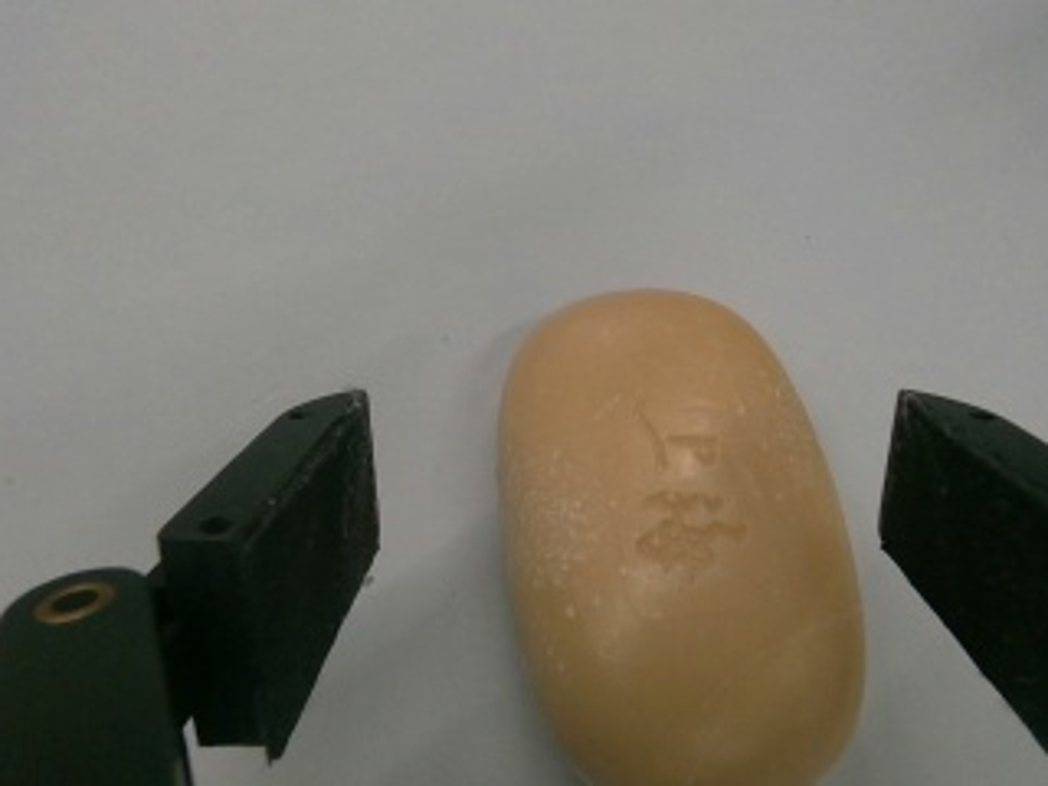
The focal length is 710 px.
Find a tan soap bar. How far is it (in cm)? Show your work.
Location: (682, 555)
Endpoints: (509, 557), (842, 526)
Size in pixels = sqrt((842 - 509)^2 + (557 - 526)^2) = 334 px
Actual size ≈ 5.4 cm
Distance from the camera = focal length * actual size / size in pixels = 710 * 5.4 / 334 = 11.5 cm
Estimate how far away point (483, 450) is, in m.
0.145
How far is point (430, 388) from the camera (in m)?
0.152
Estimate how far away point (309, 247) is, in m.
0.170
